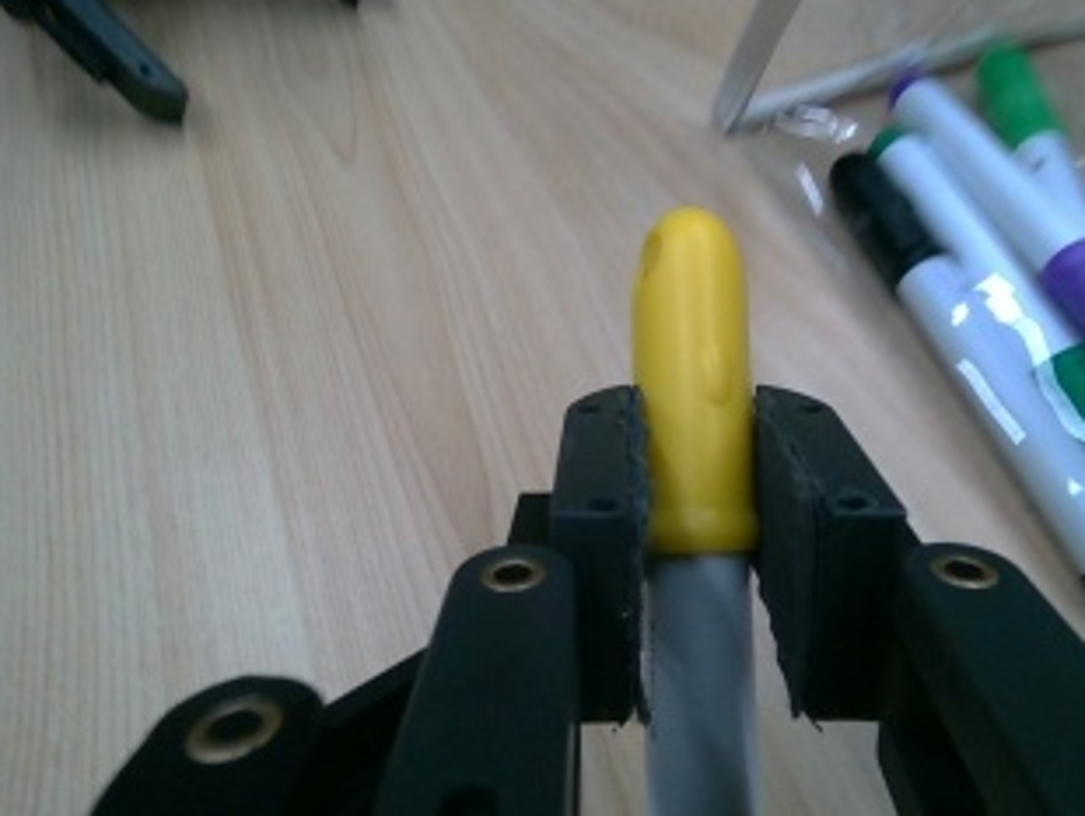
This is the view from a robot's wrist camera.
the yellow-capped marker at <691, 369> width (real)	16 millimetres
